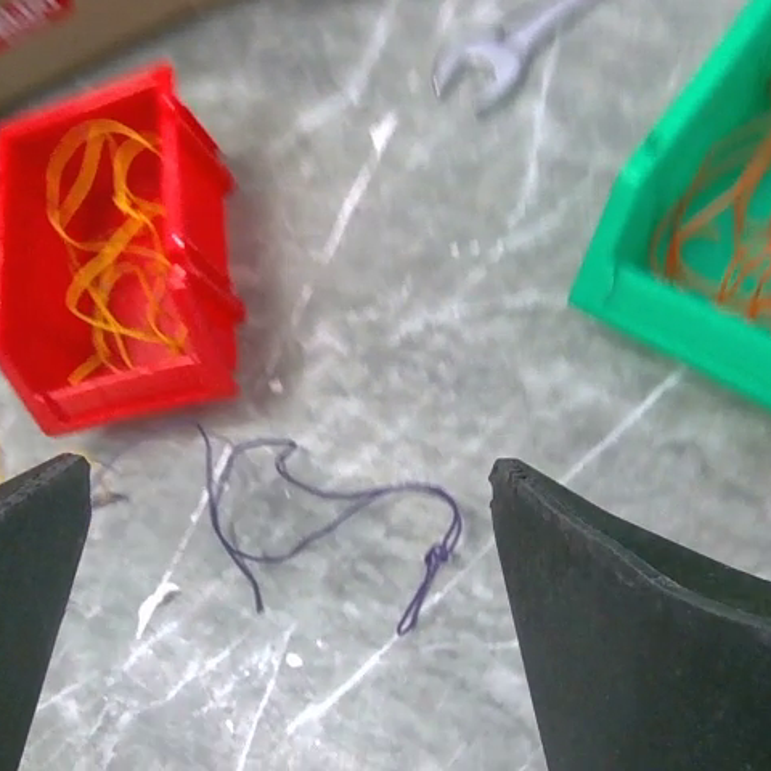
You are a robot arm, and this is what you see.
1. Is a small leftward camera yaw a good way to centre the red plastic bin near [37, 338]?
yes
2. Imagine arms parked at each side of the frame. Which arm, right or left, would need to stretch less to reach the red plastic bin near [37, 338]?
left
